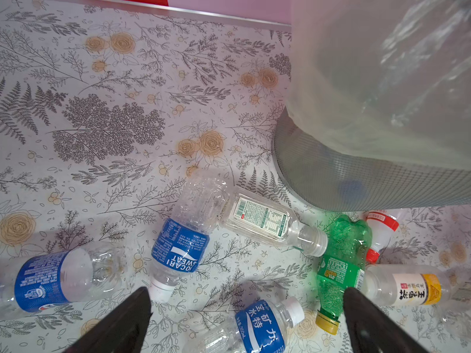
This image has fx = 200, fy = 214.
**With the camera's leftward direction counted as positive, is the sideways correction the gripper needs to line up with the Pocari Sweat bottle at (183, 239) positive or negative?**
Positive

**Numbering them 1 and 2 from the left in this photo, which gets number 1, the Pocari Sweat bottle at (183, 239) or the green bottle at (342, 262)?**
The Pocari Sweat bottle

**Suppose the green bottle at (342, 262) gets nudged to the left in the picture; would it end up more centred?**
Yes

